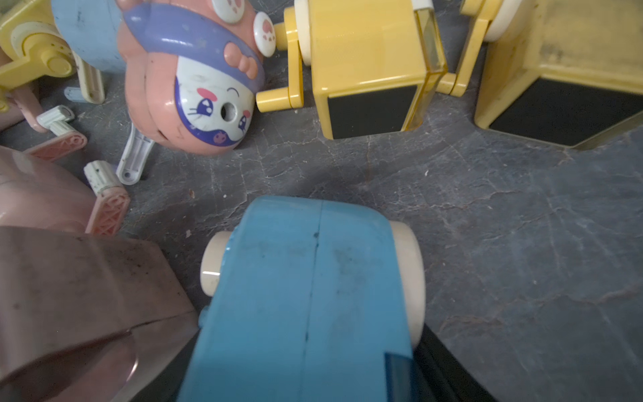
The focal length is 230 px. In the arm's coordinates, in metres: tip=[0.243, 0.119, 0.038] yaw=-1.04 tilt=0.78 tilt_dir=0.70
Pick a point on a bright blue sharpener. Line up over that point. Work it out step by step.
Bright blue sharpener: at (306, 296)
Where the gripper would land: (318, 325)
Gap right in the picture ≈ 0.003 m
Gap up in the picture ≈ 0.015 m
Picture right, in the arm's axes = (cos(yaw), sin(yaw)) = (cos(-1.04), sin(-1.04)) = (0.506, -0.862)
Picture up, in the arm's axes = (-sin(yaw), cos(yaw)) = (0.862, 0.506)
Move = gap right × picture right + gap up × picture up = 0.003 × (0.506, -0.862) + 0.015 × (0.862, 0.506) = (0.014, 0.005) m
Goal = tip + move = (0.243, 0.119) + (0.014, 0.005) = (0.257, 0.124) m
Length of the move = √(0.014² + 0.005²) = 0.015 m
Lined up before the move (within 0.02 m)? 0.015 < 0.02, so yes
